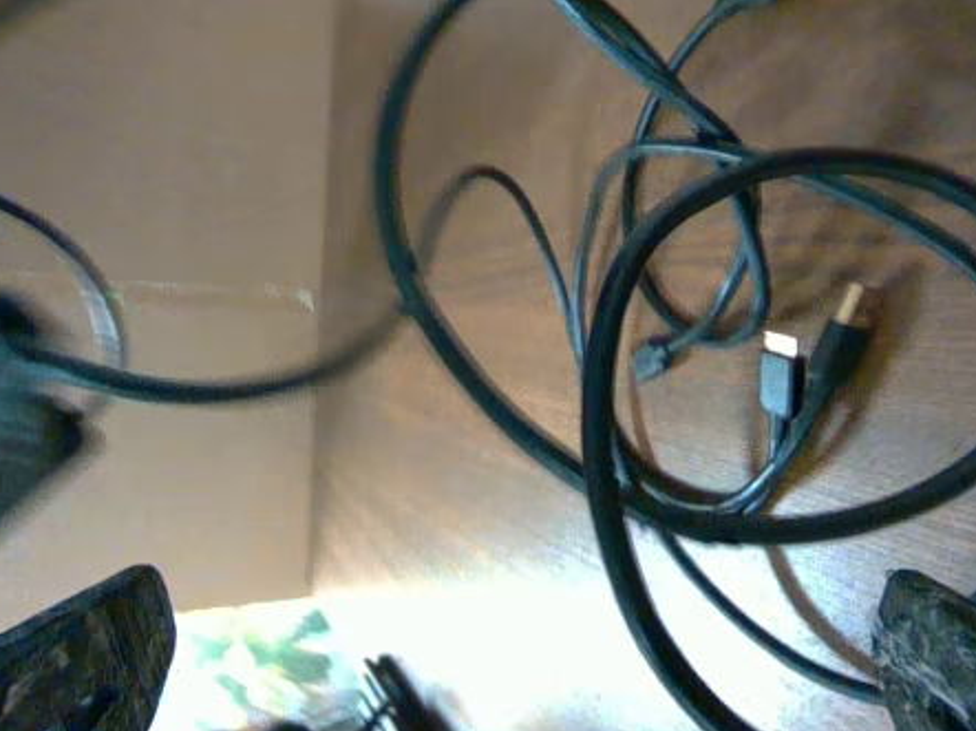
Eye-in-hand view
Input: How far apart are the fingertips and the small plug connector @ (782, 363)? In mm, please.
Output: about 166 millimetres
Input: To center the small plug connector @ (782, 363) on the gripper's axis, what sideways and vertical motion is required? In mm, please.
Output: 84 millimetres right, then 28 millimetres down
